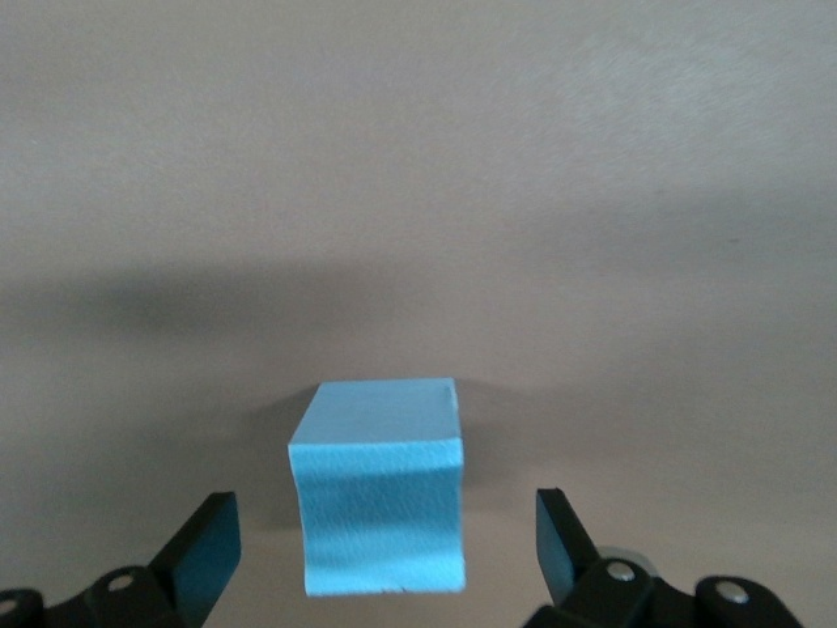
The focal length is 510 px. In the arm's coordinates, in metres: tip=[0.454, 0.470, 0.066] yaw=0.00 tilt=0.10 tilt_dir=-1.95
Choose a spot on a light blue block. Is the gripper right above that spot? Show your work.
Light blue block: pixel (381, 484)
Spot straight below the gripper: (388, 500)
Gap right in the image ≈ -0.001 m
Gap up in the image ≈ 0.010 m
Image right, in the arm's axes = (cos(yaw), sin(yaw)) = (cos(0.00), sin(0.00)) = (1.000, 0.000)
Image up, in the arm's axes = (-sin(yaw), cos(yaw)) = (0.000, 1.000)
Move = gap right × image right + gap up × image up = -0.001 × (1.000, 0.000) + 0.010 × (0.000, 1.000) = (-0.001, 0.010) m
Target = tip + move = (0.454, 0.470) + (-0.001, 0.010) = (0.453, 0.480) m
Length of the move = √((-0.001)² + 0.010²) = 0.010 m
Lined up (within 0.02 m)? 0.010 < 0.02, so yes
